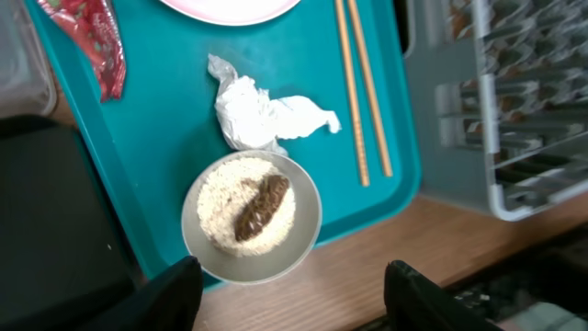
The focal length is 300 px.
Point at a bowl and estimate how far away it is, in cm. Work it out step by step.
Position in the image: (248, 269)
Edges: (182, 216), (321, 216)
Span in pixels = 321 - 182 = 139 px
Physical span ≈ 12.1 cm
Distance = focal length · physical span / span in pixels = 300 · 12.1 / 139 = 26.1 cm
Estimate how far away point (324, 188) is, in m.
0.322
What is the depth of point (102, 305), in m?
0.276
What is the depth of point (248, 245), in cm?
28.9
